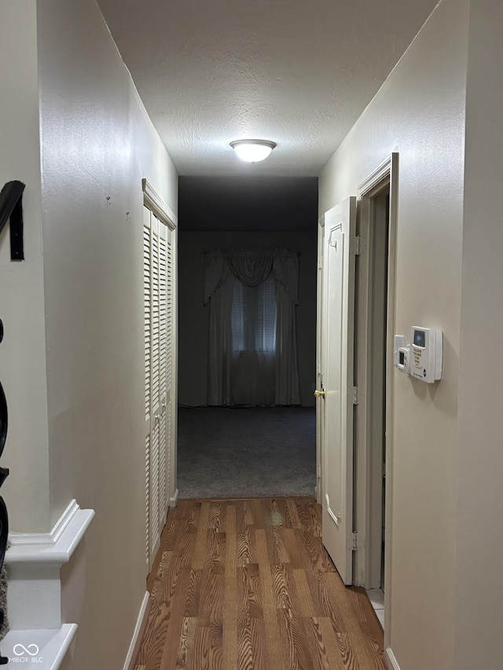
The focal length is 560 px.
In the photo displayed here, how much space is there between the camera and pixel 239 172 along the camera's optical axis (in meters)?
4.14

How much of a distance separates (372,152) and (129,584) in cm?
219

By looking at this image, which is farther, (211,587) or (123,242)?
(211,587)

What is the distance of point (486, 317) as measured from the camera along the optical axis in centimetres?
160

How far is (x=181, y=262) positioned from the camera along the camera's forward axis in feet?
26.4

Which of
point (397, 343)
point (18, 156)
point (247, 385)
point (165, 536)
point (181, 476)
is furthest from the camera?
point (247, 385)

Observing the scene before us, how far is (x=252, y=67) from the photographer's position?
2209 millimetres

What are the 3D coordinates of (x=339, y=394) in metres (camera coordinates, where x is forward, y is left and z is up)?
(3.17, -0.50, -0.34)

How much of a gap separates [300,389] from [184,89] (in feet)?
19.9

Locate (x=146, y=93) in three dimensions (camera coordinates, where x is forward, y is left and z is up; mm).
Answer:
(2498, 470, 1085)

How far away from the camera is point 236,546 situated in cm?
358

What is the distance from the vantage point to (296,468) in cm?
525

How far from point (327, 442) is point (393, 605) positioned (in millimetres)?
1396

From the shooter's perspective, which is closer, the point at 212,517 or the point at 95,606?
the point at 95,606

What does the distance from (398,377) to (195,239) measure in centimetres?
624

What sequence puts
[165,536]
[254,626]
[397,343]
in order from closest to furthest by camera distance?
[397,343] < [254,626] < [165,536]

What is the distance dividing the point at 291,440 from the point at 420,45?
4.87m

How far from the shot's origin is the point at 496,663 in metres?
1.63

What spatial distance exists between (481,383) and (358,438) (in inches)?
59.4

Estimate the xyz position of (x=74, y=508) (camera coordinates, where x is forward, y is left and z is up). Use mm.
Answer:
(1438, 457, -448)

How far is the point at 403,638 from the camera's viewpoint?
2117mm

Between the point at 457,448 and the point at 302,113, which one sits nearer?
the point at 457,448

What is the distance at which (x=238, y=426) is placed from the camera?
697cm
